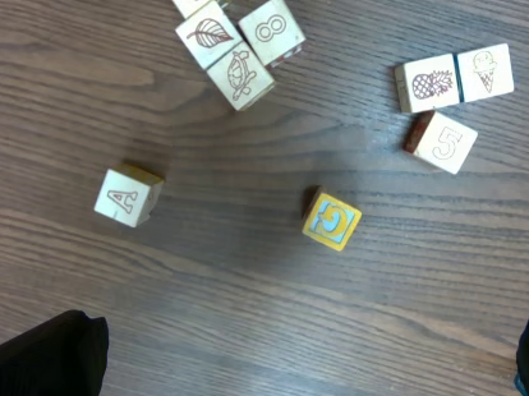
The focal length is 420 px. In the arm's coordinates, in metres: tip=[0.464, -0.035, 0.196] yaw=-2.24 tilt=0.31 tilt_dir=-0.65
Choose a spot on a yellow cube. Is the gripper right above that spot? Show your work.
Yellow cube: at (334, 216)
Going straight down, the gripper lands at: (297, 195)
Offset right in the image ≈ 0.023 m
Offset up in the image ≈ -0.008 m
Image right, in the arm's axes = (cos(yaw), sin(yaw)) = (cos(-2.24), sin(-2.24)) = (-0.620, -0.784)
Image up, in the arm's axes = (-sin(yaw), cos(yaw)) = (0.784, -0.620)
Move = offset right × image right + offset up × image up = 0.023 × (-0.620, -0.784) + (-0.008) × (0.784, -0.620) = (-0.021, -0.013) m
New position = tip + move = (0.464, -0.035) + (-0.021, -0.013) = (0.443, -0.048) m
Length of the move = √((-0.021)² + (-0.013)²) = 0.025 m
Lined up (within 0.02 m)? 0.025 ≥ 0.02, so no
